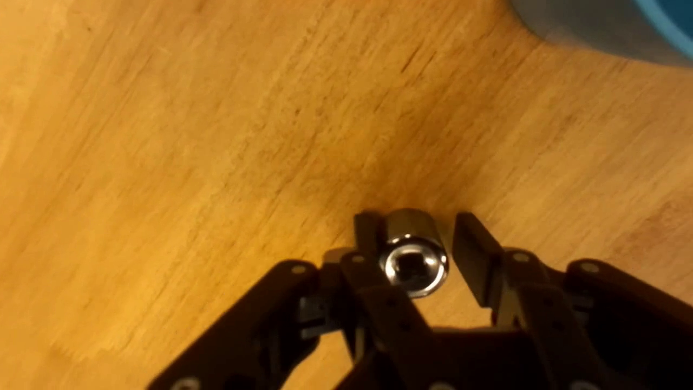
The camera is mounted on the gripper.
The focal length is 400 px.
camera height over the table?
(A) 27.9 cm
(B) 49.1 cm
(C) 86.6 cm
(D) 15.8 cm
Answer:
(D)
